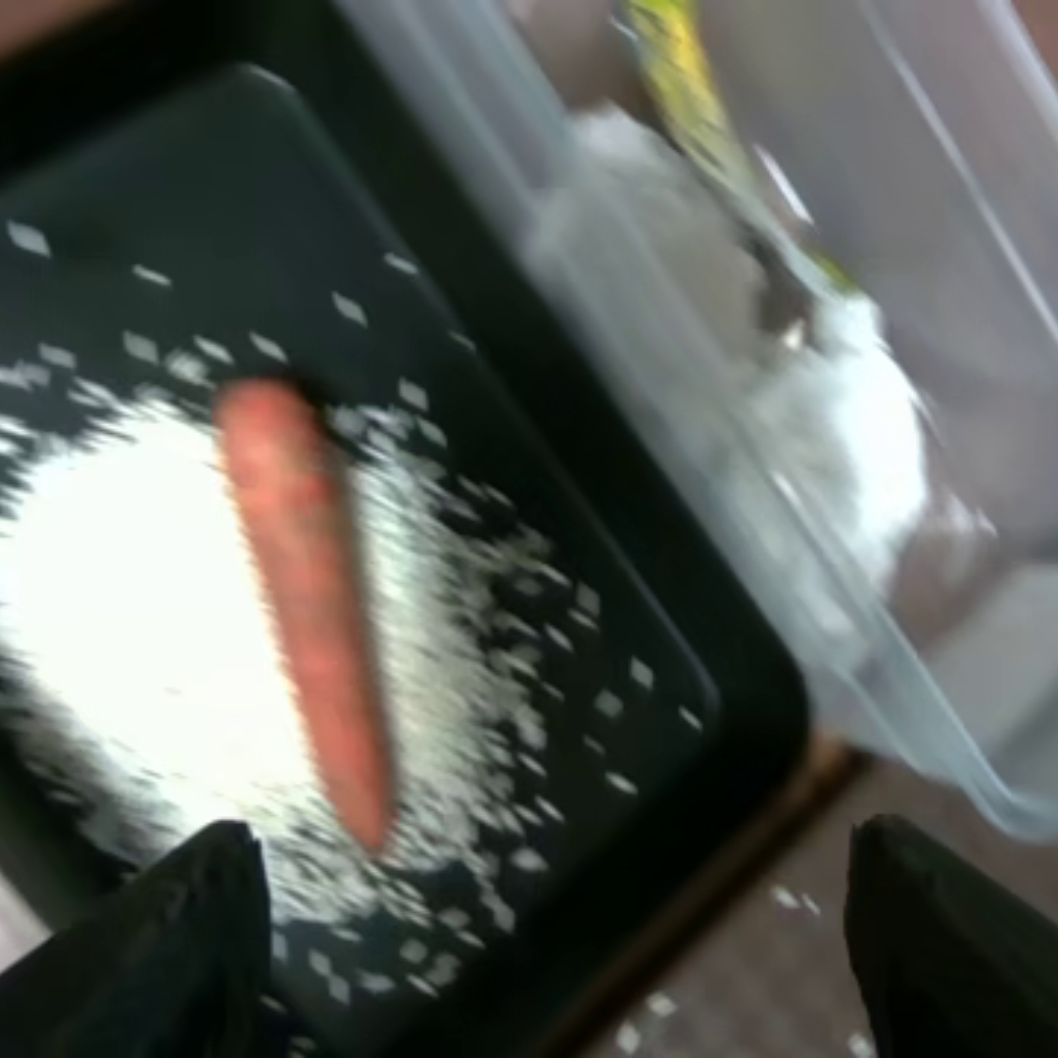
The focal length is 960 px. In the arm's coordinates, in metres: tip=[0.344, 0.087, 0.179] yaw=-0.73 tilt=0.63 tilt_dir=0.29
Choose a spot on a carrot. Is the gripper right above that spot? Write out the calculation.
Carrot: at (307, 636)
Going straight down, the gripper lands at: (314, 701)
Error right in the image ≈ -0.002 m
Error up in the image ≈ 0.017 m
Image right, in the arm's axes = (cos(yaw), sin(yaw)) = (cos(-0.73), sin(-0.73)) = (0.745, -0.667)
Image up, in the arm's axes = (-sin(yaw), cos(yaw)) = (0.667, 0.745)
Move = error right × image right + error up × image up = -0.002 × (0.745, -0.667) + 0.017 × (0.667, 0.745) = (0.010, 0.014) m
New position = tip + move = (0.344, 0.087) + (0.010, 0.014) = (0.354, 0.101) m
Distance to move = √(0.010² + 0.014²) = 0.017 m
Lined up (within 0.02 m)? 0.017 < 0.02, so yes
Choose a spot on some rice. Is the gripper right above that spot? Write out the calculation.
Rice: at (130, 636)
Going straight down, the gripper lands at: (314, 701)
Error right in the image ≈ -0.047 m
Error up in the image ≈ 0.016 m
Image right, in the arm's axes = (cos(yaw), sin(yaw)) = (cos(-0.73), sin(-0.73)) = (0.745, -0.667)
Image up, in the arm's axes = (-sin(yaw), cos(yaw)) = (0.667, 0.745)
Move = error right × image right + error up × image up = -0.047 × (0.745, -0.667) + 0.016 × (0.667, 0.745) = (-0.024, 0.043) m
New position = tip + move = (0.344, 0.087) + (-0.024, 0.043) = (0.320, 0.130) m
Distance to move = √((-0.024)² + 0.043²) = 0.049 m
Lined up (within 0.02 m)? 0.049 ≥ 0.02, so no
